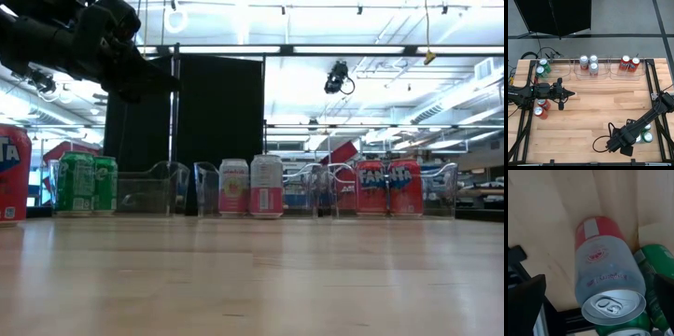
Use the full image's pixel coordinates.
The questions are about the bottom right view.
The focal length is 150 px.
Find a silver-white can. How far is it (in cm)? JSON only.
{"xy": [607, 276], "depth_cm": 11.7}
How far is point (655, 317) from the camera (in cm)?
16.8
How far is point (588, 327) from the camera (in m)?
0.363
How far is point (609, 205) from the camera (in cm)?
19.5
